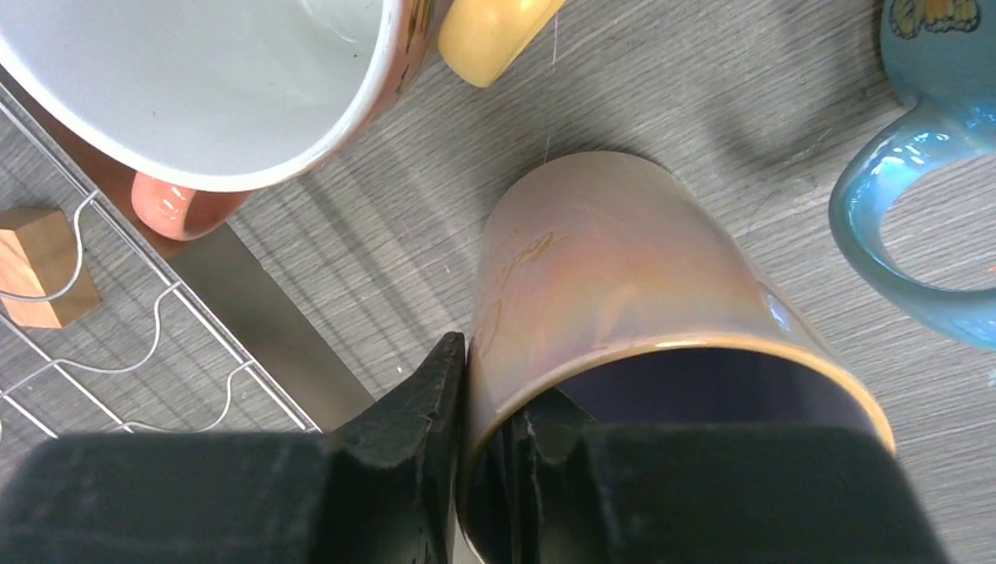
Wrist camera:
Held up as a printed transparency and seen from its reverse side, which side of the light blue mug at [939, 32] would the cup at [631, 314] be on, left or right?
Right.
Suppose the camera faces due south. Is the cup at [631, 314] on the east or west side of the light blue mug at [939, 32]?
East.
